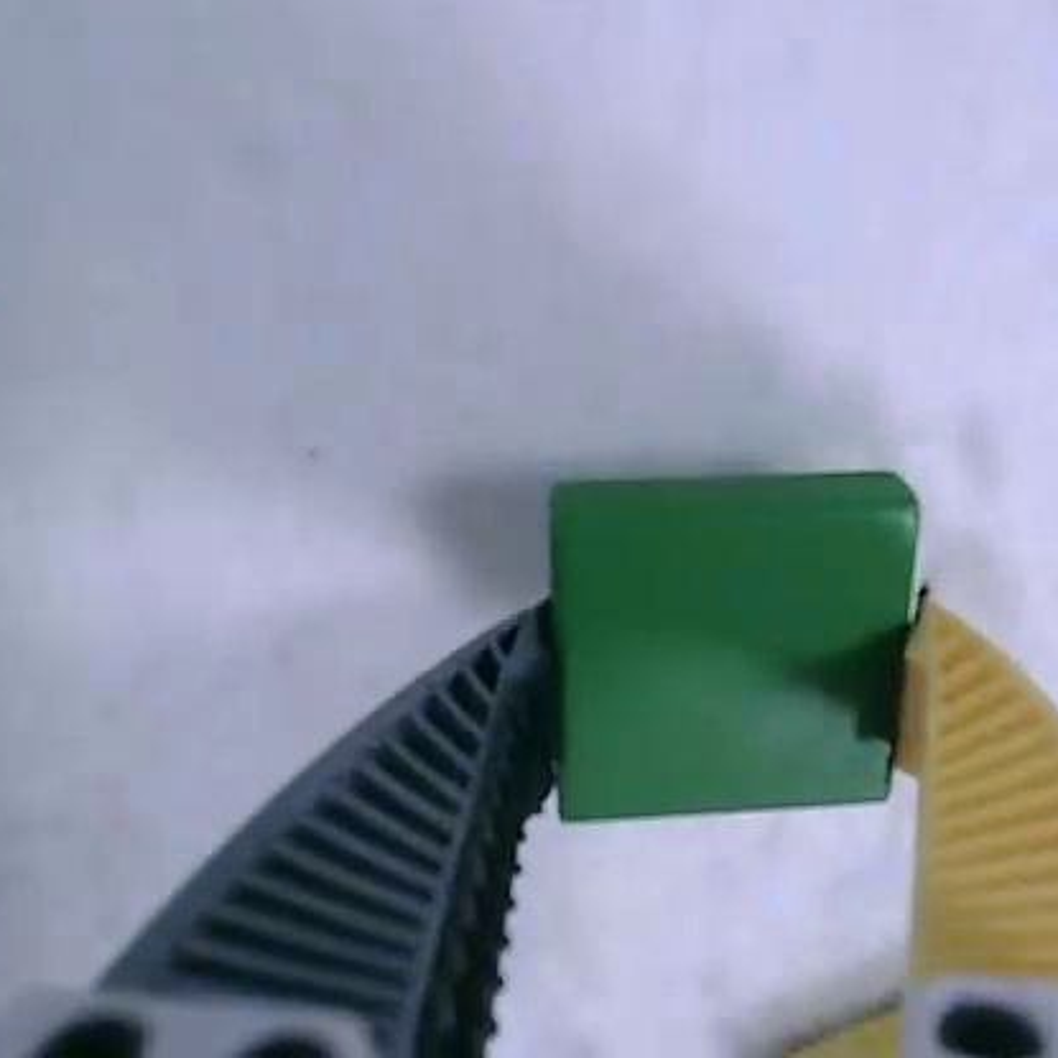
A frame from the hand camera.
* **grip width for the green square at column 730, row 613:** 4 centimetres.
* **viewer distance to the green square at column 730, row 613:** 12 centimetres.
